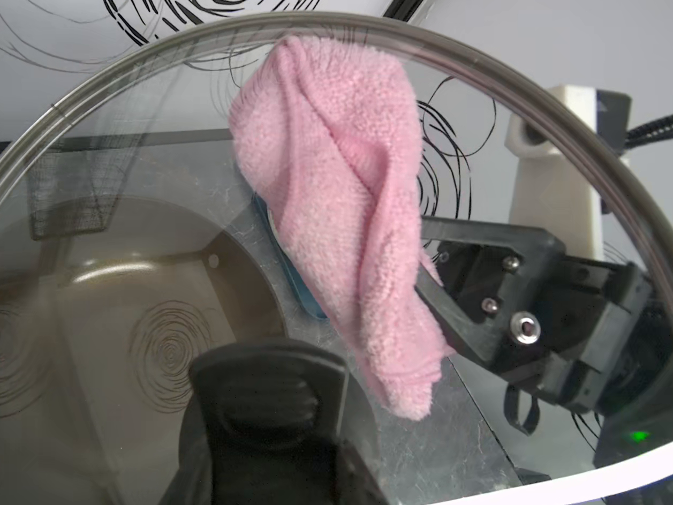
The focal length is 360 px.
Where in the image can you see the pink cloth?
[337, 191]

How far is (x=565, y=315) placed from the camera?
183 millimetres

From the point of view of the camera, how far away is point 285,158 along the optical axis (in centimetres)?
15.0

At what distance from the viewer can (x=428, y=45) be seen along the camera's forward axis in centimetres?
15.5

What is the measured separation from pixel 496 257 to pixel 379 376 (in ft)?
0.28

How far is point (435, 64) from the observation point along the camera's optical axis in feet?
0.52

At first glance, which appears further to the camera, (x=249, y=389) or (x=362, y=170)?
(x=362, y=170)

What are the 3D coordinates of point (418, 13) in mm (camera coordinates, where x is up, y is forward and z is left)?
(371, 624, -130)

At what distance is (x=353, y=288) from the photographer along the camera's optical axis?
0.485 ft

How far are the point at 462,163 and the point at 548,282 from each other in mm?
482

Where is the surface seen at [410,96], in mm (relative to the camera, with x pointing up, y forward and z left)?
(60, 155, -29)

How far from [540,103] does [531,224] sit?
0.277 feet

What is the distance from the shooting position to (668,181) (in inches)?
19.79

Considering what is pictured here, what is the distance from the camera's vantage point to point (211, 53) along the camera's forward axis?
156 millimetres

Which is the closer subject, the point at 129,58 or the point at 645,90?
the point at 129,58

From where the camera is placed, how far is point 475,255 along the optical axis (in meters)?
0.20

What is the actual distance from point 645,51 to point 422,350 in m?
0.51

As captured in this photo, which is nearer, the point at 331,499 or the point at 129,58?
the point at 331,499
